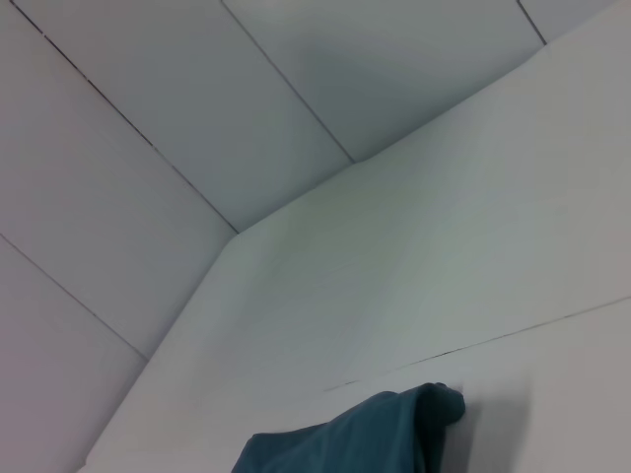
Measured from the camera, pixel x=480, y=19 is 36.0 in away.
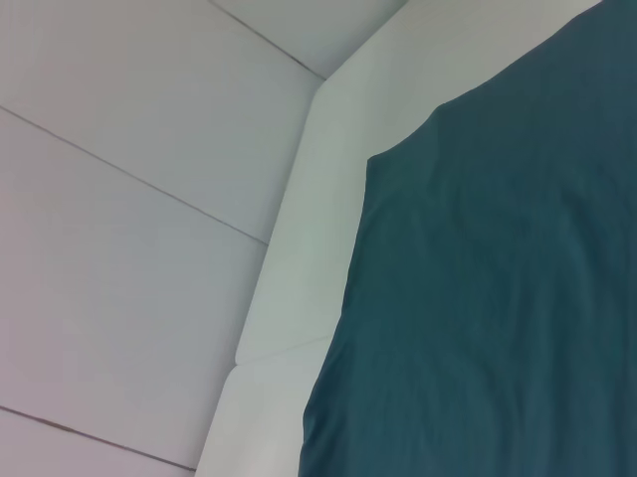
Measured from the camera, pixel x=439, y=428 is 19.3 in away.
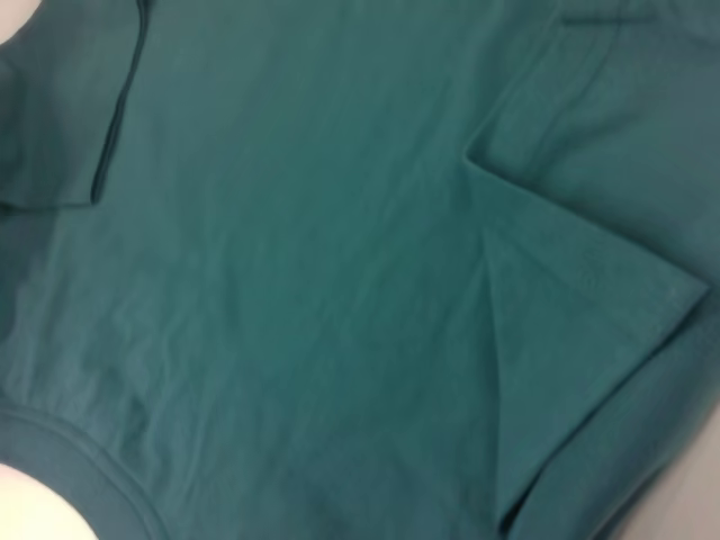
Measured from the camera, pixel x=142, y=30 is 15.8 in away.
